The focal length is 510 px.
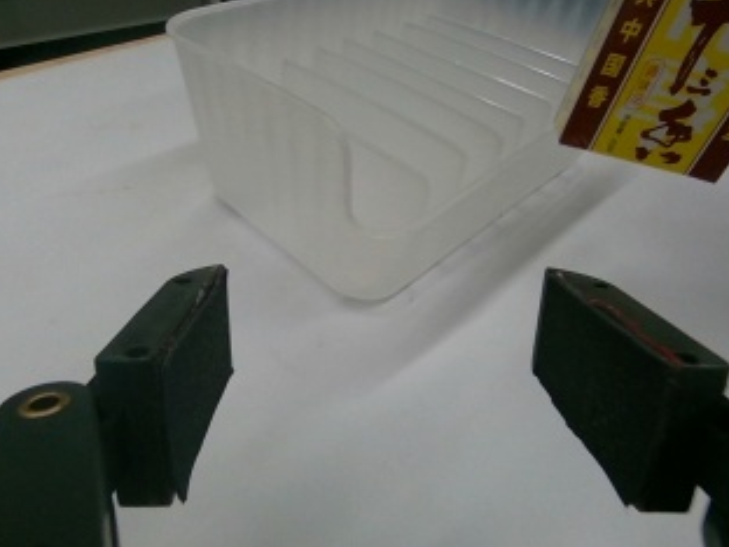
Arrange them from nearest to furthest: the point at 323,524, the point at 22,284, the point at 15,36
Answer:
the point at 323,524, the point at 22,284, the point at 15,36

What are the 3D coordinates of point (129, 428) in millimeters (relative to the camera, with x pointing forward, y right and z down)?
(64, -31, 20)

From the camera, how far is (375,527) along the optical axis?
0.169m

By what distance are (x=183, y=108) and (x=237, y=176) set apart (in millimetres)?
146

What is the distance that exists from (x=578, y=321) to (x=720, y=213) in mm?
295

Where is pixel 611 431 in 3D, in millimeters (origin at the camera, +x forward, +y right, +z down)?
(81, 38, 25)

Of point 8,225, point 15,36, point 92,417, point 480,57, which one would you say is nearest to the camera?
point 92,417

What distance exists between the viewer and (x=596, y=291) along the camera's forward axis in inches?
3.60

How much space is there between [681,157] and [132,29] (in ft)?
6.133

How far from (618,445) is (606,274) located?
0.210 m

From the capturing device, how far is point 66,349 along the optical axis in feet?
0.671

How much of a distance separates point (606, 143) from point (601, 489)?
0.127 metres

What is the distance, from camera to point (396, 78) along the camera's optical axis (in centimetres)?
30.2

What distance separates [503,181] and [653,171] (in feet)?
0.502

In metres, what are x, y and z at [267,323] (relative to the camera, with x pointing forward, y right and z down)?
(0.225, -0.044, 0.022)

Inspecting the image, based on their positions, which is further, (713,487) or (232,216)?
(232,216)

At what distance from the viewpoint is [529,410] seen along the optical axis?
0.208 metres

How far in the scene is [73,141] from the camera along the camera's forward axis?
12.26 inches

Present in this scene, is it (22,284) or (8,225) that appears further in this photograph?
(8,225)

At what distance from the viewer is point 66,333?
8.27 inches

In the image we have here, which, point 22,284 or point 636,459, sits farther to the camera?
point 22,284

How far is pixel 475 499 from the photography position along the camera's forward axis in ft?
0.589

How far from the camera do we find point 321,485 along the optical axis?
0.177 m
